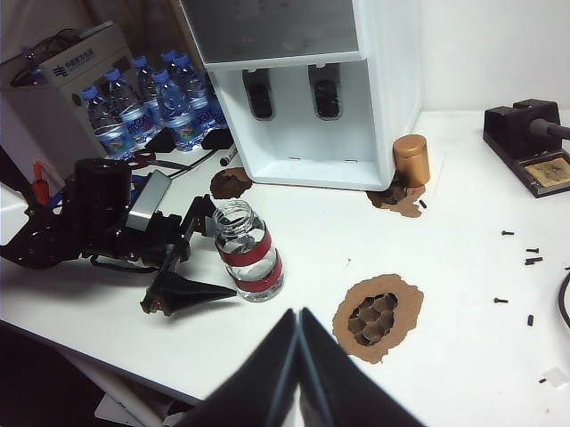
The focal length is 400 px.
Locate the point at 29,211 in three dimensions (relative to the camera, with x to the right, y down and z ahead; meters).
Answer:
(-0.313, -0.002, 0.489)

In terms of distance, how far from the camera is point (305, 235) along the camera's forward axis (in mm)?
585

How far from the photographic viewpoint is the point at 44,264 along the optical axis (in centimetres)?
48.4

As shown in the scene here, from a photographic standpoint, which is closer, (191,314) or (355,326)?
(355,326)

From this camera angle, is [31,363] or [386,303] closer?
[386,303]

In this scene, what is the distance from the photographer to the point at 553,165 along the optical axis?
21.92 inches

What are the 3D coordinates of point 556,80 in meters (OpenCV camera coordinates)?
(0.428, -0.213, 0.653)

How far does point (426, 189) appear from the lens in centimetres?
60.0

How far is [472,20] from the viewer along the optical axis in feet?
2.095

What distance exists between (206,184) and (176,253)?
284 mm

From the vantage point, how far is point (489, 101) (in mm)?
716

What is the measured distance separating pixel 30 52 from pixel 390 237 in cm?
201.5

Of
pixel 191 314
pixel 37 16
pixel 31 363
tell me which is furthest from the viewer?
pixel 37 16

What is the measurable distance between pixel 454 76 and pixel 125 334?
0.662 m

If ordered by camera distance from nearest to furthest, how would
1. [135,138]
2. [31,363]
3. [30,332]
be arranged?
[30,332], [135,138], [31,363]

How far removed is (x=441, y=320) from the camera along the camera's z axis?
17.27 inches

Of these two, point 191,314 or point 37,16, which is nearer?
point 191,314

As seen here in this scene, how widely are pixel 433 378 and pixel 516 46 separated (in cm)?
53.5

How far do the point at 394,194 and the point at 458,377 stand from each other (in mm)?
284

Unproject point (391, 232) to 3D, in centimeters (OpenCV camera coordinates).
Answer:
(13.8, 2.7, 55.0)

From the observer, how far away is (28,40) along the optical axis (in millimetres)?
1943

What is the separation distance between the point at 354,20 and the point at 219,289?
0.343 m

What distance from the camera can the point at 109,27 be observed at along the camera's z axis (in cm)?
200.8
